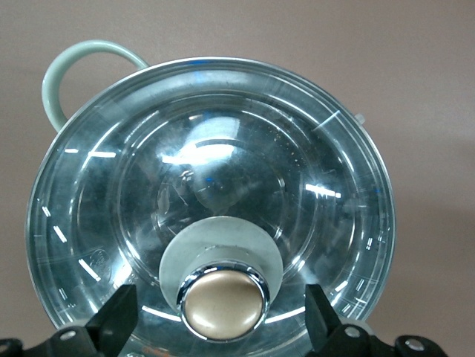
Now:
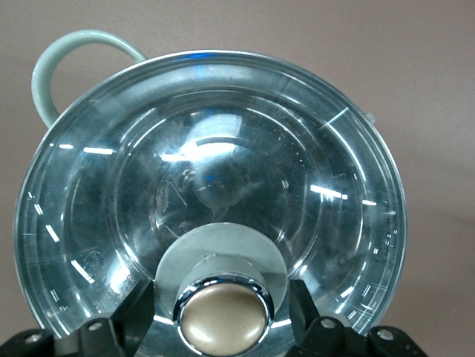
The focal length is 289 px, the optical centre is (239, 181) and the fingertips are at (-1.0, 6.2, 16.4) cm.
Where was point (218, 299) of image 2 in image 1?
[218, 285]
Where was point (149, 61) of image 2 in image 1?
[150, 68]
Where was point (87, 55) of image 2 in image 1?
[91, 63]
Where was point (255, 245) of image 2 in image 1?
[252, 237]
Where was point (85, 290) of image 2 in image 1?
[92, 287]
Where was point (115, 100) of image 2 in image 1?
[118, 105]
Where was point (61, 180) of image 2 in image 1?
[69, 181]
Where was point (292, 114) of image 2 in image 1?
[287, 116]
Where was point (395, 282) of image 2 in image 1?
[385, 276]
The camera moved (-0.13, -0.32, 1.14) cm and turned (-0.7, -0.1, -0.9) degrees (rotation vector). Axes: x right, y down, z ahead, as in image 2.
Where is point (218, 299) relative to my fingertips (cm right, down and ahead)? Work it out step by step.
Match in image 1: (218, 285)
Lens distortion: small
Without the rotation = (218, 285) rotated by (0.7, 0.1, 0.9) degrees = (217, 281)
Shift in y = 281 - 299 = -18 px
Pixels from centre = 281 - 181 = 100 px
Depth = (focal length * move down - pixels from centre * move ahead) / shift = (289 * (-0.32) - 100 * 1.14) / (-18) = (-92.48 - 114) / (-18) = -206.48 / (-18) = 11.5 cm
Right of the camera = (x - centre x) * depth / focal length = (218 - 239) * 11.5 / 289 = -0.8 cm
Down from the camera = (y - centre y) * depth / focal length = (299 - 181) * 11.5 / 289 = 4.7 cm
Offset = (right, down, depth) - fingertips = (-0.8, 4.7, 11.5) - (-1.0, 6.2, 16.4) = (0.2, -1.5, -4.9) cm
Between the fingers? no
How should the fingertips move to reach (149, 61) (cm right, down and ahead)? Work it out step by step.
Match in image 1: (150, 68)
Lens distortion: small
Without the rotation = (150, 68) rotated by (0.7, 0.1, 0.9) degrees = (152, 63)
Shift in x = 152 - 149 = 3 px, too small to triangulate
Estimated depth ~ 14.8 cm
Right of the camera = (x - centre x) * depth / focal length = (149 - 239) * 14.8 / 289 = -4.6 cm
Down from the camera = (y - centre y) * depth / focal length = (61 - 181) * 14.8 / 289 = -6.1 cm
Offset = (right, down, depth) - fingertips = (-4.6, -6.1, 14.8) - (-1.0, 6.2, 16.4) = (-3.6, -12.3, -1.6) cm
Between the fingers? no
